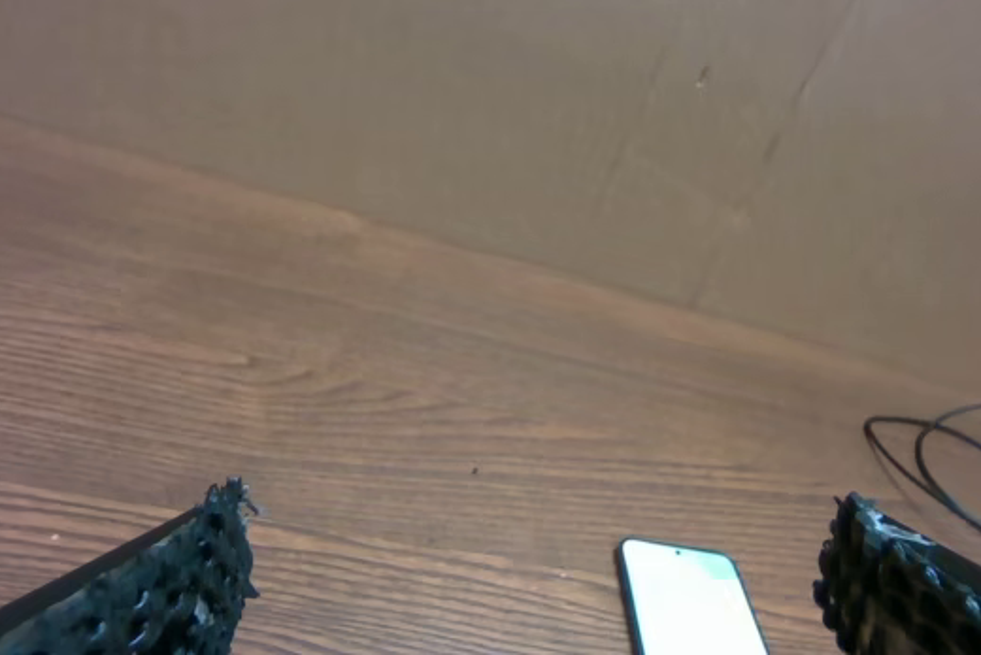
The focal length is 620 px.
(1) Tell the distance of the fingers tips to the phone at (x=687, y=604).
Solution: 273 millimetres.
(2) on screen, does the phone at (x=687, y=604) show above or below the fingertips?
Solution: Below.
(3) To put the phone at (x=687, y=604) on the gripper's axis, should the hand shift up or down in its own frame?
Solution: Down.
